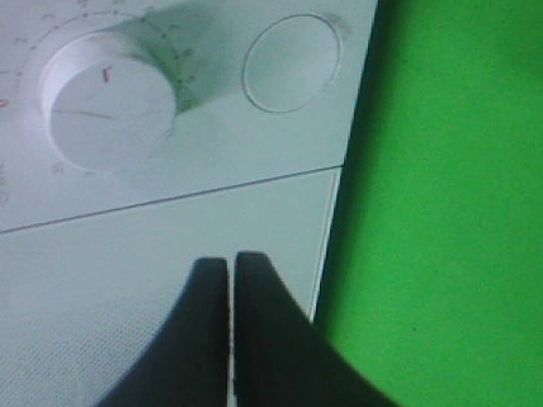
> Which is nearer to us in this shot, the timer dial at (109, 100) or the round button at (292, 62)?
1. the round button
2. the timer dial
2.
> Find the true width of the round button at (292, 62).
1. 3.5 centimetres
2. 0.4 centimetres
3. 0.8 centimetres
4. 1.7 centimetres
1.
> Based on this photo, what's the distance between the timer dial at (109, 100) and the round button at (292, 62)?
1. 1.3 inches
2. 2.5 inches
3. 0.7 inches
2.
